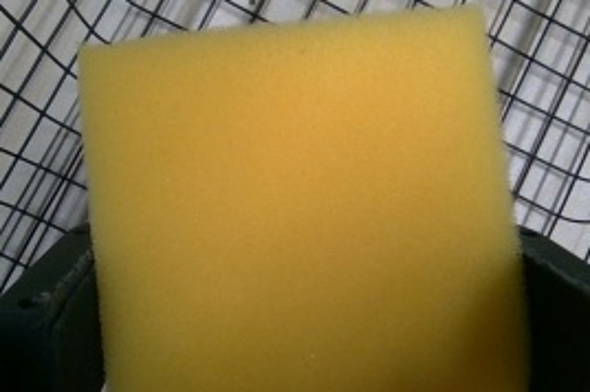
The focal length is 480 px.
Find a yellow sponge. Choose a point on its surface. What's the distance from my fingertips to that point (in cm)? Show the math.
Where the fingertips would meet: pixel (296, 245), depth: about 11.4 cm
Yellow sponge: pixel (307, 247), depth: about 7.6 cm
Forward = object depth - fingertip depth = 7.6 - 11.4 = -3.8 cm
Right of the fingertips: about -0.1 cm
Down from the fingertips: about -0.2 cm
Total distance = sqrt(forward^2 + right^2 + down^2) = sqrt((-3.8)^2 + (-0.1)^2 + (-0.2)^2) = 3.8 cm
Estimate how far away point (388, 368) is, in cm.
7.6
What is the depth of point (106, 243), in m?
0.077
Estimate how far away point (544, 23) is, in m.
0.140
